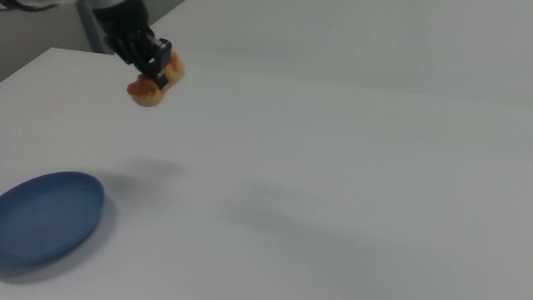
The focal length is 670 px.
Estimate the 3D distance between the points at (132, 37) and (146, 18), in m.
0.040
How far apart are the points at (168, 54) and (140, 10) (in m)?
0.084
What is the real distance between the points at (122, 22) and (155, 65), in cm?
9.4
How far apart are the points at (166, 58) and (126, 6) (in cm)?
10.9
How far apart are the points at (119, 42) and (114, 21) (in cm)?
6.6
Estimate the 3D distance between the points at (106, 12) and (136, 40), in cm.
7.0
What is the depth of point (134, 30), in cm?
101.6
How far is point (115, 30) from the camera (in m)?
1.008
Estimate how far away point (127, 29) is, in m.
1.009
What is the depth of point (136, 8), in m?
1.006
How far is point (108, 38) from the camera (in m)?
1.088
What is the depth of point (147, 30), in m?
1.033
